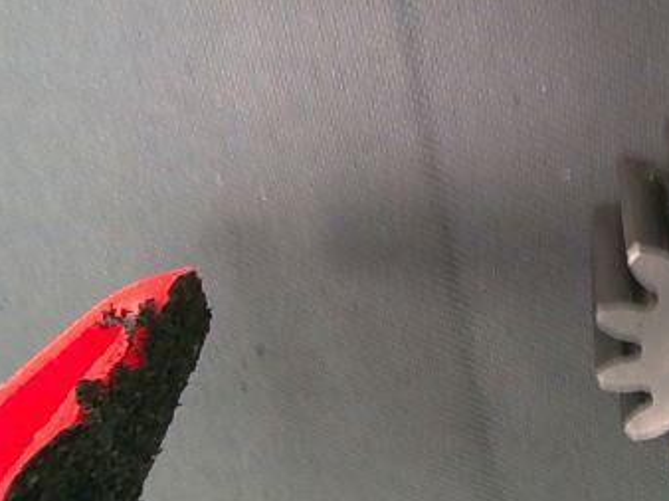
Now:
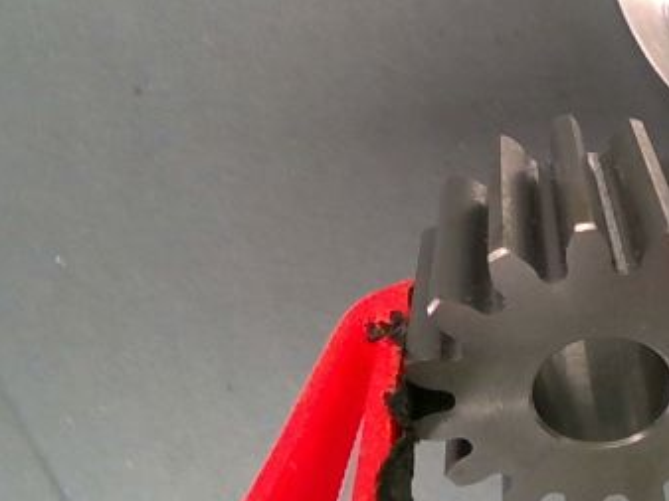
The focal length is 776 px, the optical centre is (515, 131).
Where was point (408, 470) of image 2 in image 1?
on the gripper
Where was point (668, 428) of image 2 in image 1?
moved
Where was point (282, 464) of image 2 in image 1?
on the gripper
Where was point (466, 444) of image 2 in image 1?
on the gripper
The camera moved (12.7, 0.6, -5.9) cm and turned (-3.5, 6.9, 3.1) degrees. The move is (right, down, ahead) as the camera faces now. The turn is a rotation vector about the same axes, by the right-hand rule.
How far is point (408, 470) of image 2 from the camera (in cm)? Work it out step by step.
Same point in image 1: it moves with the camera, so can't triangulate
Depth ≈ 7.2 cm
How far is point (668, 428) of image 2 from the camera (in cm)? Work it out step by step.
Same point in image 1: it moved, so can't triangulate
Depth ≈ 8.3 cm
